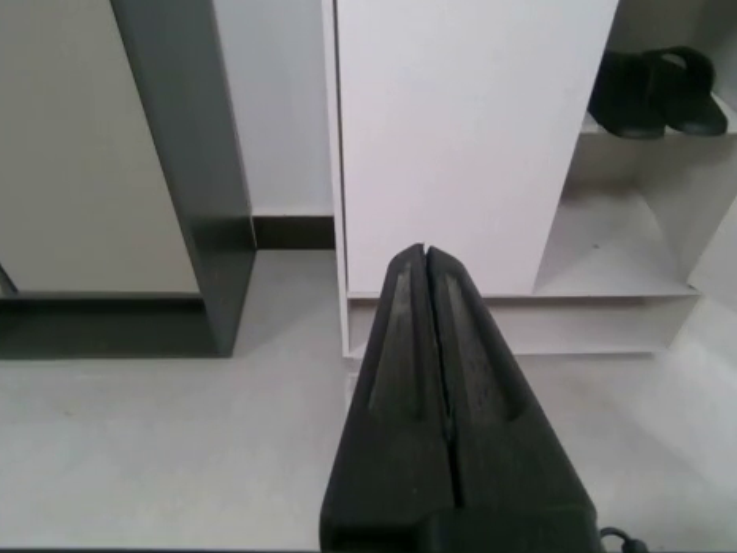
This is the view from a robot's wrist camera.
Compared with point (170, 154), is point (116, 34) closer to the camera? -> yes
Estimate how far point (398, 29) lies from point (436, 190) in the physical scene. Report lengths in cm. -> 16.5
Distance from camera to point (355, 89): does it exceed 30cm? -> yes
What is the direct line distance between point (170, 154) and point (355, 89) (cm)? -> 20.4
the depth at point (606, 305) (cm)? -> 75.9
What's the depth of point (398, 29) in this frame (cm)? -> 43.1
